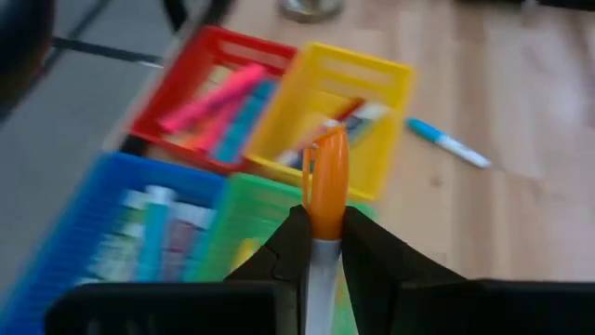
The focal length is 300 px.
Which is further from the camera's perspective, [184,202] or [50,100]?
[50,100]

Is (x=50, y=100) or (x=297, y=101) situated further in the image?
(x=50, y=100)

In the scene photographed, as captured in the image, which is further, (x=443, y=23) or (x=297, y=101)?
(x=443, y=23)

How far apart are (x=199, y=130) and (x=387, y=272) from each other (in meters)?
0.28

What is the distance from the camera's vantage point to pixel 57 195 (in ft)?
3.58

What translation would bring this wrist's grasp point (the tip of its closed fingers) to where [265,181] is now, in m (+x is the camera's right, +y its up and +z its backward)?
(-0.037, 0.010, -0.126)

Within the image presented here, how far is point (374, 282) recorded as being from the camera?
71 mm

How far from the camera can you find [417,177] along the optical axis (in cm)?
30.2

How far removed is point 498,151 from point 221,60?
324 millimetres

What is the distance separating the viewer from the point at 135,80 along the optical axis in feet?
4.49

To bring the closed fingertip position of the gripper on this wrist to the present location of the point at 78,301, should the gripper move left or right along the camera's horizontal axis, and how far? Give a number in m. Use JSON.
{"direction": "left", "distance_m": 0.036}

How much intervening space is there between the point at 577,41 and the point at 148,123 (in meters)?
0.54

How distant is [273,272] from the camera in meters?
0.06

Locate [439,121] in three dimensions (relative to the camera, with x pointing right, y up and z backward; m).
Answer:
(0.156, 0.055, -0.335)

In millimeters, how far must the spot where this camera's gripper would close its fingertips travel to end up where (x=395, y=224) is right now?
190

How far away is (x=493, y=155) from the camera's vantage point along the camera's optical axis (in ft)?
1.02

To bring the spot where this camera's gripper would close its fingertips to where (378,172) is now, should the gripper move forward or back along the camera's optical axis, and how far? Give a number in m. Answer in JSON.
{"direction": "forward", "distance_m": 0.136}

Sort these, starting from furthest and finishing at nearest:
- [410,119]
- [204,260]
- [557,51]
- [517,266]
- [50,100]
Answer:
[50,100] → [557,51] → [410,119] → [517,266] → [204,260]

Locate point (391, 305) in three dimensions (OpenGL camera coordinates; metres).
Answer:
(0.019, -0.028, -0.062)

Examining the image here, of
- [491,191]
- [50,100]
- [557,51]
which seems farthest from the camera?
[50,100]

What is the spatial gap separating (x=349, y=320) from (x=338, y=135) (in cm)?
19.5

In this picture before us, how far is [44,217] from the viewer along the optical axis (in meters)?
1.05

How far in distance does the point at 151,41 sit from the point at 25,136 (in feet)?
2.31

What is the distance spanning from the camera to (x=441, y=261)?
10.32 inches

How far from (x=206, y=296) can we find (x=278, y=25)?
1.453 ft

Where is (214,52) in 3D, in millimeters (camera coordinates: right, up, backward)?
(-99, 136, -346)

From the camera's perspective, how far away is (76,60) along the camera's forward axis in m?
1.44
